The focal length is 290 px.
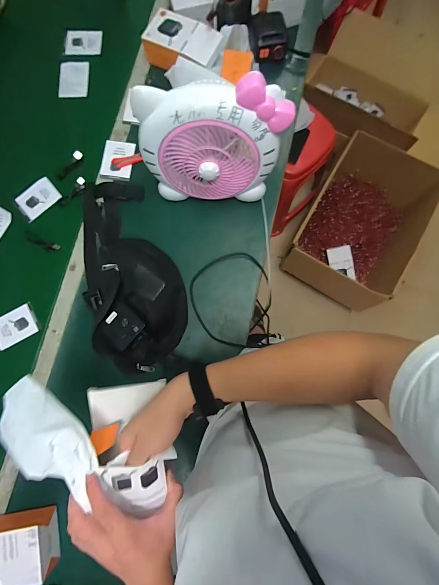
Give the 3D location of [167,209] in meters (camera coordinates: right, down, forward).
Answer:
(-0.128, -0.202, 0.701)

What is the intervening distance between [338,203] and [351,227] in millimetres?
143

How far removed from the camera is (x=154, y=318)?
59.3 cm

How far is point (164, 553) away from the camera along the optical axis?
1.038ft

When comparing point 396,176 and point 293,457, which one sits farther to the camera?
point 396,176

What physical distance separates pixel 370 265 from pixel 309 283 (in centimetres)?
41.3

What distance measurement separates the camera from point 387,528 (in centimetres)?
13.3

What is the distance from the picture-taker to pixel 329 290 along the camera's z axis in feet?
4.021

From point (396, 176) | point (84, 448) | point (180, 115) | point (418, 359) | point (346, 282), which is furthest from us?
point (396, 176)

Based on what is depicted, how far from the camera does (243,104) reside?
44.0cm

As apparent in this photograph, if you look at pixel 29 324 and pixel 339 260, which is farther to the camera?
pixel 339 260

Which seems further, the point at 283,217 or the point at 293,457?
the point at 283,217

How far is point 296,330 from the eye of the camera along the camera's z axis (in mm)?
1357

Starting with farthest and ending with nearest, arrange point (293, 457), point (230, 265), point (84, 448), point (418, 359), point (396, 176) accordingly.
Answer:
1. point (396, 176)
2. point (230, 265)
3. point (84, 448)
4. point (293, 457)
5. point (418, 359)

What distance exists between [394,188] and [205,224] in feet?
3.588

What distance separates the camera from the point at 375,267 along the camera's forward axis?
1.506 meters

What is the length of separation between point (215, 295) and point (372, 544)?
53.5cm

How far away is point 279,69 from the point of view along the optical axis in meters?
0.765

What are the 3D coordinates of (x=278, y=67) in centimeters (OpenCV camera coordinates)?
(15.6, -59.8, 76.4)

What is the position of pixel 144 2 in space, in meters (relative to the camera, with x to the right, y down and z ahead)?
(-0.214, -0.821, 0.813)

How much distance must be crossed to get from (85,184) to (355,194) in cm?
124.0

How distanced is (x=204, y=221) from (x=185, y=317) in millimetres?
259

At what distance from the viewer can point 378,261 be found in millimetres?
1494
